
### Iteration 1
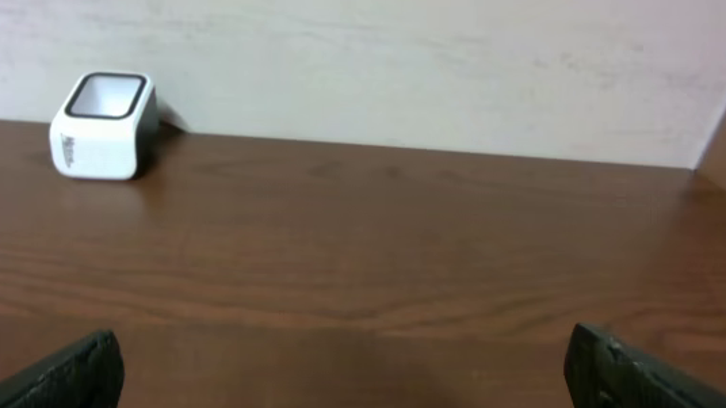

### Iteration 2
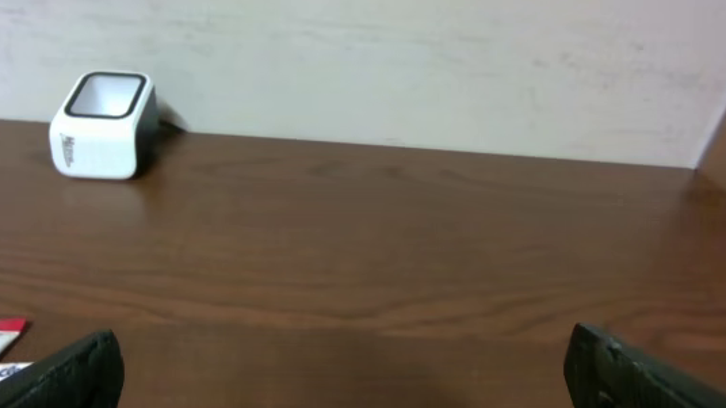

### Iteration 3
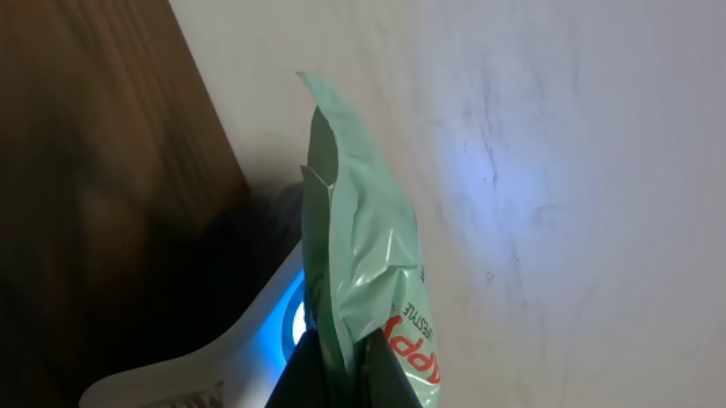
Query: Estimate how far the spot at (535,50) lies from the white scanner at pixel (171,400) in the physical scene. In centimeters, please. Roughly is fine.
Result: 20 cm
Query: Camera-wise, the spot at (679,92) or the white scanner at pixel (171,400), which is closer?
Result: the white scanner at pixel (171,400)
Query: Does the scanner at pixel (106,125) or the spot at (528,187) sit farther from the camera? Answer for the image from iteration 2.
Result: the spot at (528,187)
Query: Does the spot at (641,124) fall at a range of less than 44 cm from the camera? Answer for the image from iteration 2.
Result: no
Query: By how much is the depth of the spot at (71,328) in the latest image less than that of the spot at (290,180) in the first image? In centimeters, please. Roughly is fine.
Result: 36 cm
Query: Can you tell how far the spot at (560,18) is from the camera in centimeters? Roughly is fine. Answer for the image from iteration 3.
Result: 20 cm
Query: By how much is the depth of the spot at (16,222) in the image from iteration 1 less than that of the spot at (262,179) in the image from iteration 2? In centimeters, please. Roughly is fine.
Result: 11 cm
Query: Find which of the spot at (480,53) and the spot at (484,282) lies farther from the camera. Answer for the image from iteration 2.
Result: the spot at (480,53)
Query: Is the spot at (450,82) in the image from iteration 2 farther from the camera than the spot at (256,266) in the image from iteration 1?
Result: yes
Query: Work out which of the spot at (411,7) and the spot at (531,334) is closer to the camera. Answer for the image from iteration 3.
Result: the spot at (411,7)
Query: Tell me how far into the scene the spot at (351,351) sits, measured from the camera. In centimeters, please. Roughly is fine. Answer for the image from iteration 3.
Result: 8 cm
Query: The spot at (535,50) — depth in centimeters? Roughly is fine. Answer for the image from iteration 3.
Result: 21 cm
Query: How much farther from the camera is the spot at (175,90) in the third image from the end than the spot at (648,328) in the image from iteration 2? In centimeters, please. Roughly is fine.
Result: 21 cm
